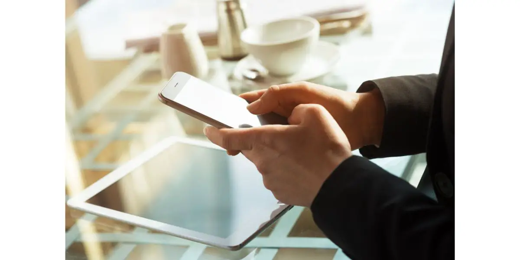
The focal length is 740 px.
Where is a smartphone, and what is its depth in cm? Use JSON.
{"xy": [211, 104], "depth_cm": 81.7}
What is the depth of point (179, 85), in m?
0.818
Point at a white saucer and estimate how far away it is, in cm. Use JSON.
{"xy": [307, 73], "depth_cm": 106.8}
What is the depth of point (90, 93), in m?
1.151
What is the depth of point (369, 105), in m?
0.854
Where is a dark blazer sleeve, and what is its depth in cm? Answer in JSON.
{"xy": [403, 114], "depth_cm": 82.7}
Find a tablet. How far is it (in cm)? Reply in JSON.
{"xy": [187, 195], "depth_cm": 83.6}
